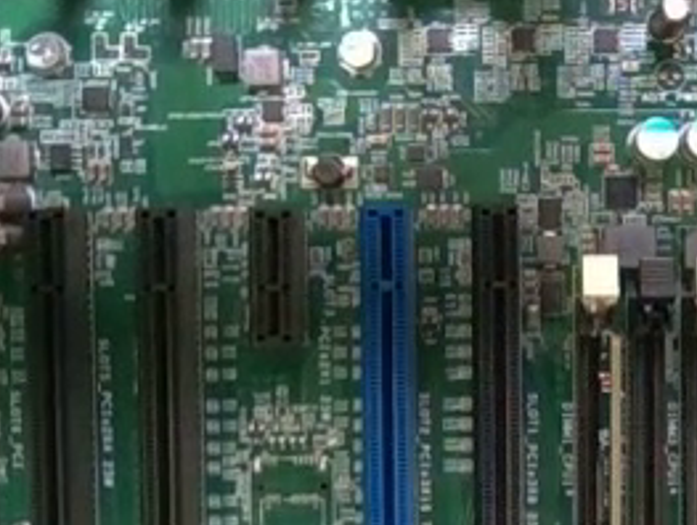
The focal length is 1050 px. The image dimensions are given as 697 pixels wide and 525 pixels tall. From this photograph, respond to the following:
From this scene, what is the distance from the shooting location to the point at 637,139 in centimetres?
18.9

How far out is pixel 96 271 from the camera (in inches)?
8.28

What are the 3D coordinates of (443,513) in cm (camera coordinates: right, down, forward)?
(1.8, 4.8, 20.0)

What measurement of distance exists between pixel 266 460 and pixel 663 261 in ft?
0.278

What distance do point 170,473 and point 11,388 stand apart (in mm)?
34

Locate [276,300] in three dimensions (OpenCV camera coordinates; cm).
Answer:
(-1.3, 0.7, 20.2)

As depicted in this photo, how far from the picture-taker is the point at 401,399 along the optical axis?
195 millimetres

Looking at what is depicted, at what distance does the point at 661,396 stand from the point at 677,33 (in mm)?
69

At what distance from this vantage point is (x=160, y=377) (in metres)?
0.206

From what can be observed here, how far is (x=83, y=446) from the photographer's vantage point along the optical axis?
20.8 cm

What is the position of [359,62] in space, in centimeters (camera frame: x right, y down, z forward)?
(0.3, -3.8, 20.4)

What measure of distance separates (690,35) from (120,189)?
0.113 meters

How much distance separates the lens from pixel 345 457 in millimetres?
203

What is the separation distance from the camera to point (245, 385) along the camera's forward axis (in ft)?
0.677

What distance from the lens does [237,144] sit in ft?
0.681

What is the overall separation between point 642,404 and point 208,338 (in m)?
0.084

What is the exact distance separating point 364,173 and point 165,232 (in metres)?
0.038

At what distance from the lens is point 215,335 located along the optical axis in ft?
0.680
